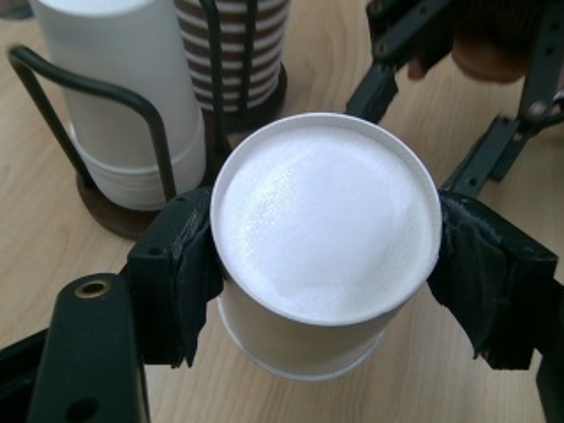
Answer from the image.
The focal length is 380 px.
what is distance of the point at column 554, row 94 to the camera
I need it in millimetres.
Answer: ~146 mm.
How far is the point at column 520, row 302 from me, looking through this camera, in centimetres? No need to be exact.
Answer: ~7 cm.
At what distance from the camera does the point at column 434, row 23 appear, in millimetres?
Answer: ~174 mm.
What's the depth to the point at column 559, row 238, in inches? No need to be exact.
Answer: ~12 in.
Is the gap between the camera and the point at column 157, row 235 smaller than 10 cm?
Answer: Yes.
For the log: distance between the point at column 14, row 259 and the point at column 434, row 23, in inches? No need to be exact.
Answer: ~11 in.
